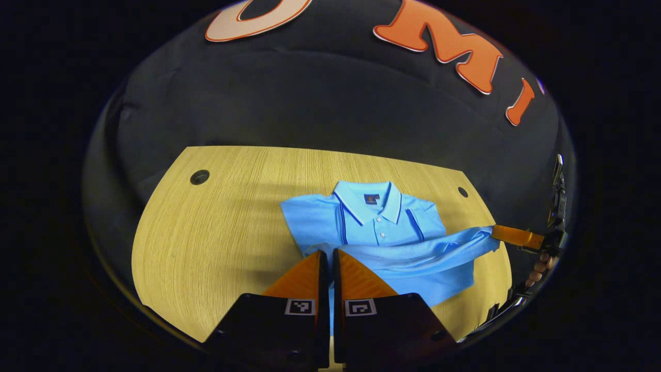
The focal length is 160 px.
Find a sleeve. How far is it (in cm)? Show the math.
Position in the image: (308, 210)
Endpoints: (289, 230), (336, 215)
Apparent span = sqrt((336 - 289)**2 + (230 - 215)**2) = 49 px
Actual span ~ 9.9 cm
Depth = focal length * actual span / apparent span = 160 * 9.9 / 49 = 32.3 cm
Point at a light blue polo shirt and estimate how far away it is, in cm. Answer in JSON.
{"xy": [365, 216], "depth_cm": 33.6}
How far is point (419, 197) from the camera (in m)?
0.418
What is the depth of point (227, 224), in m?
0.274
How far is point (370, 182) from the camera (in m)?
0.428
